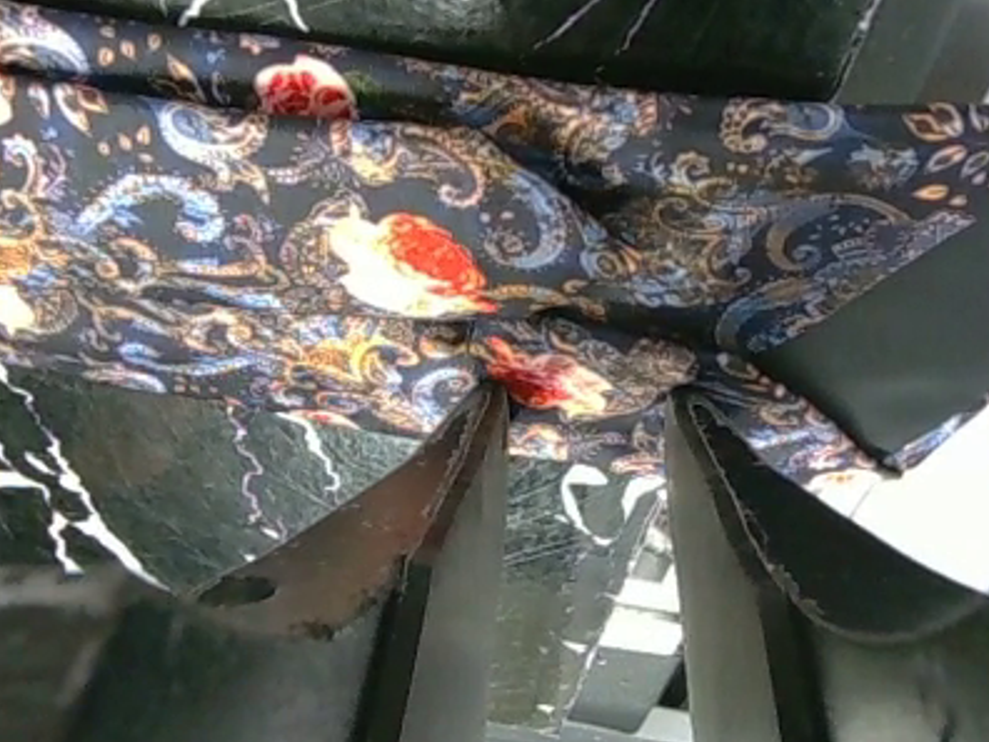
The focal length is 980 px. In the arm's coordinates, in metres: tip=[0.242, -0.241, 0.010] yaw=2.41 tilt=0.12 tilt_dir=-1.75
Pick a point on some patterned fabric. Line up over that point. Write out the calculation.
Patterned fabric: pixel (328, 233)
Going straight down, the gripper lands at: (585, 402)
Offset right in the image ≈ -0.031 m
Offset up in the image ≈ 0.036 m
Image right, in the arm's axes = (cos(yaw), sin(yaw)) = (cos(2.41), sin(2.41)) = (-0.744, 0.668)
Image up, in the arm's axes = (-sin(yaw), cos(yaw)) = (-0.668, -0.744)
Move = offset right × image right + offset up × image up = -0.031 × (-0.744, 0.668) + 0.036 × (-0.668, -0.744) = (-0.001, -0.047) m
New position = tip + move = (0.242, -0.241) + (-0.001, -0.047) = (0.241, -0.288) m
Length of the move = √((-0.001)² + (-0.047)²) = 0.047 m
Lined up before moving (within 0.02 m)? 0.047 ≥ 0.02, so no
